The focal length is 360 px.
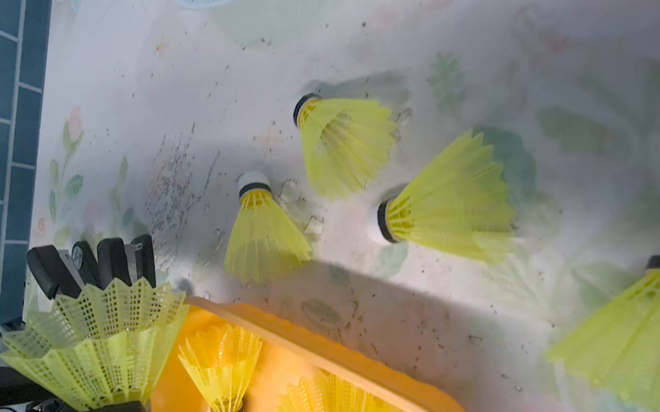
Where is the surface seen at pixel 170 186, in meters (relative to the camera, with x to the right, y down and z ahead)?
(-0.168, -0.018, 0.360)

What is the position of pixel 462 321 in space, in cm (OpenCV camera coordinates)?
(7.9, 6.6, 22.4)

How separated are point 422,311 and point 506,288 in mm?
49

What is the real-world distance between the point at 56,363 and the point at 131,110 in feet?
1.137

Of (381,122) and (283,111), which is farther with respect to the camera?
(283,111)

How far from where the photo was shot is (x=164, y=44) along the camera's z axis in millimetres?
383

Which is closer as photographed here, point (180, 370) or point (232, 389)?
point (232, 389)

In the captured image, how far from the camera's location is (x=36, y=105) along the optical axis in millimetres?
577

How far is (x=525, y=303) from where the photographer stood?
21.1 centimetres

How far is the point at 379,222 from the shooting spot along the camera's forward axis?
8.89 inches

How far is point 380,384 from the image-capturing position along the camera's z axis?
0.179m

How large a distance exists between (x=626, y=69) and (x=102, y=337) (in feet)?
0.916

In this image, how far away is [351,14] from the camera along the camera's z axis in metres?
0.280

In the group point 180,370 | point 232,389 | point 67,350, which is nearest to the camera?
point 67,350

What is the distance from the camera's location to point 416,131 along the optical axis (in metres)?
0.250

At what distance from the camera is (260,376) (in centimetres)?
28.2

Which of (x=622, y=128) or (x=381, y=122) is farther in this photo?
(x=381, y=122)

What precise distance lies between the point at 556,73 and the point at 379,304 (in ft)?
0.522

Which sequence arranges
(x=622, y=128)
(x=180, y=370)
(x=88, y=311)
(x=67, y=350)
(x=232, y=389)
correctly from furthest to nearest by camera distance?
1. (x=180, y=370)
2. (x=232, y=389)
3. (x=622, y=128)
4. (x=88, y=311)
5. (x=67, y=350)

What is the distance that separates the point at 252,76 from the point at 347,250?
16.9 cm

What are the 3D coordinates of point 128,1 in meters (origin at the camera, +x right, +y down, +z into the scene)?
(-0.243, -0.226, 0.423)

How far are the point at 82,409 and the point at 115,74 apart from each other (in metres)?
0.406

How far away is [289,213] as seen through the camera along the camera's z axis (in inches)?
11.36
